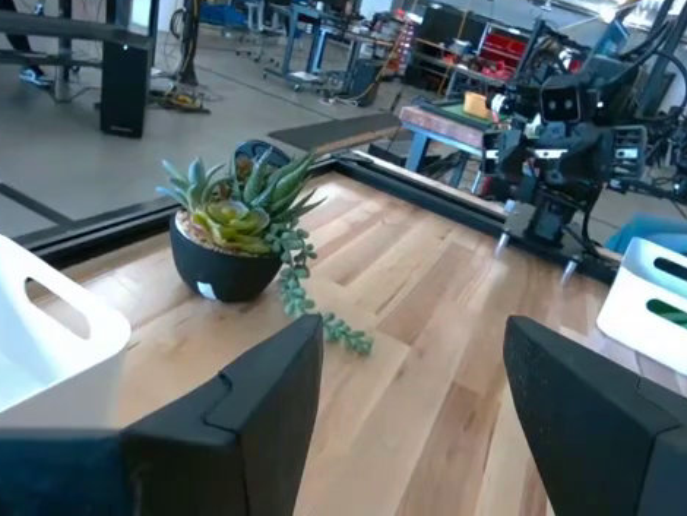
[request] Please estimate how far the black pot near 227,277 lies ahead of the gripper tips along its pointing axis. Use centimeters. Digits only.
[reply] 25.8
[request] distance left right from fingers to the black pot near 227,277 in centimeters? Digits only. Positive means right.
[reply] -13.4
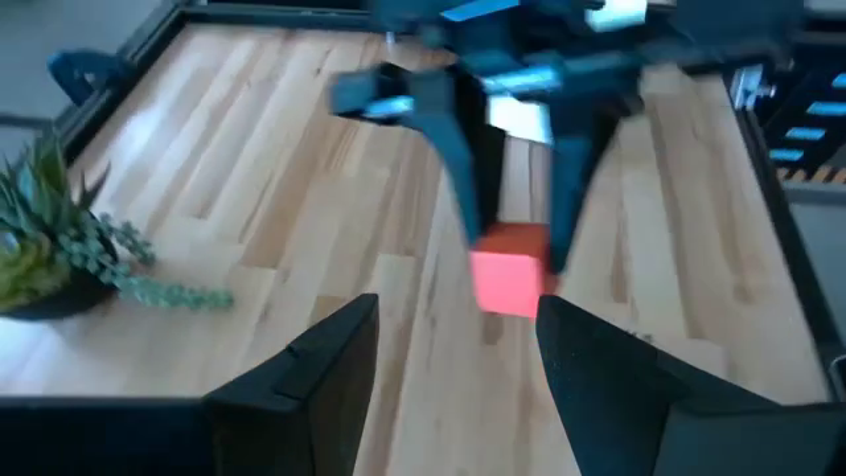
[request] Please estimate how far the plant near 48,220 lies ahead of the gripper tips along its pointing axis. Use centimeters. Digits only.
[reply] 21.4
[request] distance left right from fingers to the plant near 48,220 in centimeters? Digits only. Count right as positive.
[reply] -30.1
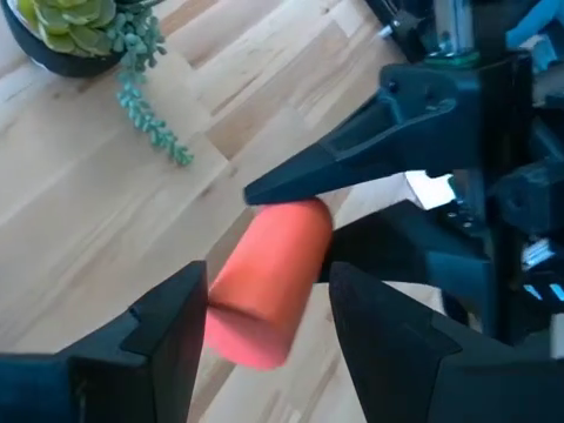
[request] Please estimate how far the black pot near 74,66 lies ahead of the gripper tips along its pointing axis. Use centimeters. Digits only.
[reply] 21.6
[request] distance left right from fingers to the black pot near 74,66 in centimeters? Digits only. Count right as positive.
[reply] -13.8
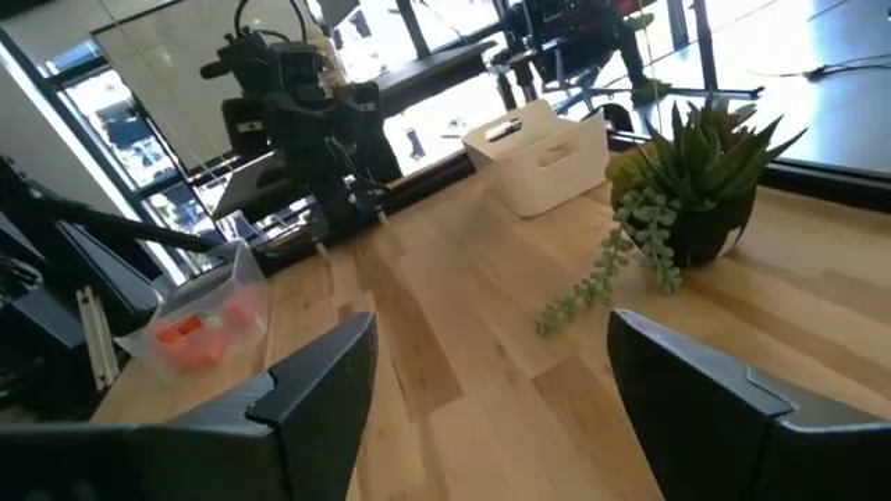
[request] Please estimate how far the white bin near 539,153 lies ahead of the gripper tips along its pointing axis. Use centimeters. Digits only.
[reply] 40.3
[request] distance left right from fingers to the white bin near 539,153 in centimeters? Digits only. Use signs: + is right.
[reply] 8.1
